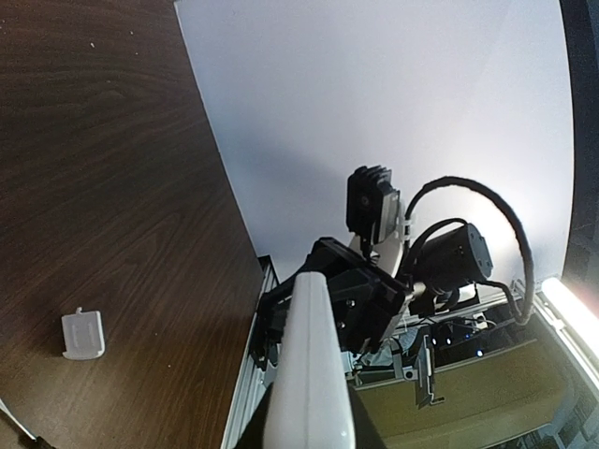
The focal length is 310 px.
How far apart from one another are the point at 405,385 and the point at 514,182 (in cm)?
260.2

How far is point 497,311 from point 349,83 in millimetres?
801

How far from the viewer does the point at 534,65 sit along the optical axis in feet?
1.909

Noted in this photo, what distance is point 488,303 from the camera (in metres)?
0.859

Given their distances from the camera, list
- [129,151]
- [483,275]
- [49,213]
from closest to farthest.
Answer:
[49,213], [483,275], [129,151]

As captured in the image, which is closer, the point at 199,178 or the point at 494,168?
the point at 199,178

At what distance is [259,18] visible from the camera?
57.6 cm

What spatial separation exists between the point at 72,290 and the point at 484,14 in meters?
0.908

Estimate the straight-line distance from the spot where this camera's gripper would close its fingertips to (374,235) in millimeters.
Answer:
174

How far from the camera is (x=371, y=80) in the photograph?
0.632m

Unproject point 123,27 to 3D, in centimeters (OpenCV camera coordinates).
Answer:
(-26.8, -29.9, 33.5)

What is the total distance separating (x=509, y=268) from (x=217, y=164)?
0.869 m

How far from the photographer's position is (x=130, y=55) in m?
0.355

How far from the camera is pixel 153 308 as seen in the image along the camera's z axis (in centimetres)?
32.9

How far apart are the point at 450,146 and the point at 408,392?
2687 mm

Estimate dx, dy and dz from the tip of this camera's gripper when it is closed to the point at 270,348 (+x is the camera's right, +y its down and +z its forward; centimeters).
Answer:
(-8.1, 19.6, 56.0)

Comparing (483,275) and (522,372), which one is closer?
(483,275)

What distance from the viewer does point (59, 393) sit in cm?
17.1

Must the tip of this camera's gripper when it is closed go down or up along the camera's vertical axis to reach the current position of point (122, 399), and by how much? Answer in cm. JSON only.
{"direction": "down", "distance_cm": 10.4}

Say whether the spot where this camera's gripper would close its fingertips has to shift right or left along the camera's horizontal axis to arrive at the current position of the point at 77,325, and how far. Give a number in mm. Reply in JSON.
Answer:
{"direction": "left", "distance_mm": 188}

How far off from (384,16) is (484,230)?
0.604 m

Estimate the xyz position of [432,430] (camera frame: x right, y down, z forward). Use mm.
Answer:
(1080, 1698, 2215)

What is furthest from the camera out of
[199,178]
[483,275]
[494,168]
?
[494,168]

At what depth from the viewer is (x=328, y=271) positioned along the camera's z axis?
254 millimetres

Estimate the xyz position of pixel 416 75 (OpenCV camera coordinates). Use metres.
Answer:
(0.246, -0.358, 0.621)

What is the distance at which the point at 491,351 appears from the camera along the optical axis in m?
2.904
